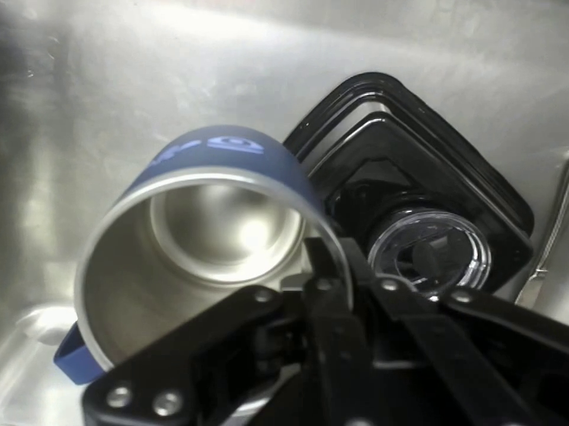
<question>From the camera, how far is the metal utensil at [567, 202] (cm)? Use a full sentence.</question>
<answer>From the viewpoint of this photo, the metal utensil at [567, 202] is 36.9 cm away.</answer>
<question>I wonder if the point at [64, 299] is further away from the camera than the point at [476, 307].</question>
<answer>yep</answer>
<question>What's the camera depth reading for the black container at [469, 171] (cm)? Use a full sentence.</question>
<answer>The distance between the lens and the black container at [469, 171] is 33.3 cm.</answer>
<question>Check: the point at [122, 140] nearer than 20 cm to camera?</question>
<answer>nope</answer>
